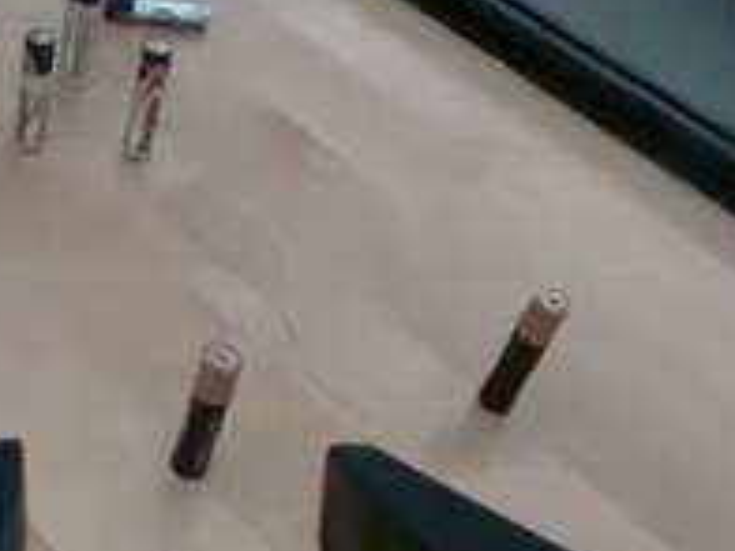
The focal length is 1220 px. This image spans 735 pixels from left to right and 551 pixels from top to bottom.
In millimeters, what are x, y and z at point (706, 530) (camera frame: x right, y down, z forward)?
(88, 69, 363)

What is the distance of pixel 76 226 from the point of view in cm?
37.9

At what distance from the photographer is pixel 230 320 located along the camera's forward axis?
36.8 cm

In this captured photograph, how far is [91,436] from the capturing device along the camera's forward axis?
0.319 m

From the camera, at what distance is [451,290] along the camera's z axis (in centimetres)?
40.8

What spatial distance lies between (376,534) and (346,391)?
0.877 feet

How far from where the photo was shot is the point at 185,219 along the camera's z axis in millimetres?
398

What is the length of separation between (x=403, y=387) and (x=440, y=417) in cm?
1.4

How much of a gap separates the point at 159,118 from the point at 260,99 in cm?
4.4

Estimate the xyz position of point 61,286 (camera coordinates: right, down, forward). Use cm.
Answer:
(-9.2, 0.3, 35.7)

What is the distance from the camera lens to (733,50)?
2521mm

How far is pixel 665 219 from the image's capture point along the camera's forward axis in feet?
1.555

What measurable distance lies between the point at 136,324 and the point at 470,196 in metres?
0.146

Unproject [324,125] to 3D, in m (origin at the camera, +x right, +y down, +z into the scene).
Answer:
(-0.018, -0.055, 0.459)

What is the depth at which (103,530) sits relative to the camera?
0.298 m

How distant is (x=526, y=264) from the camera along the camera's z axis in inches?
16.93
